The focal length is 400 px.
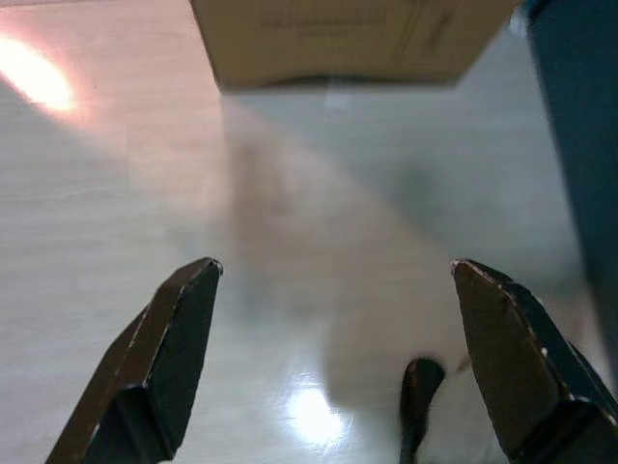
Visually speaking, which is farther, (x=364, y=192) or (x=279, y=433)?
(x=364, y=192)

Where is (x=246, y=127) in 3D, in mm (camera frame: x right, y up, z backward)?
(-119, 190, -717)

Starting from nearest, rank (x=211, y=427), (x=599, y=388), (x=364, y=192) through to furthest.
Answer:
1. (x=599, y=388)
2. (x=211, y=427)
3. (x=364, y=192)

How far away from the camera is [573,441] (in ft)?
0.220

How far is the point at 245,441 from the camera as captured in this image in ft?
1.824

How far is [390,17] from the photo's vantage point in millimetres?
532

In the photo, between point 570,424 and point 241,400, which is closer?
point 570,424

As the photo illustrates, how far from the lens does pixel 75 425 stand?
6.2 cm

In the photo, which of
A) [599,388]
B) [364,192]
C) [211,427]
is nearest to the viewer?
[599,388]

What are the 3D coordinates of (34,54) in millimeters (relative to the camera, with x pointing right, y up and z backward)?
(-544, 345, -764)

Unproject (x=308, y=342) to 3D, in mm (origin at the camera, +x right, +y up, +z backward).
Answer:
(-5, -166, -582)

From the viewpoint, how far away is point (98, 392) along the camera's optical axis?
2.59 inches

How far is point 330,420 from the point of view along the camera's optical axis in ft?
1.852

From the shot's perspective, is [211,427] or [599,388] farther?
[211,427]

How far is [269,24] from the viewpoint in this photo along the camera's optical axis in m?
0.539

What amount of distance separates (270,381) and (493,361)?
53.3 centimetres

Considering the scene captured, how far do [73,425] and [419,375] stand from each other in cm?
57.0

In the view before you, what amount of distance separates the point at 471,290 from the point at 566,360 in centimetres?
3.1

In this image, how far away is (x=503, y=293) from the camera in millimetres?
84

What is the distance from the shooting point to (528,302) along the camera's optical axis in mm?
81

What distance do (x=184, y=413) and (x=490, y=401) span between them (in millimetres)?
67
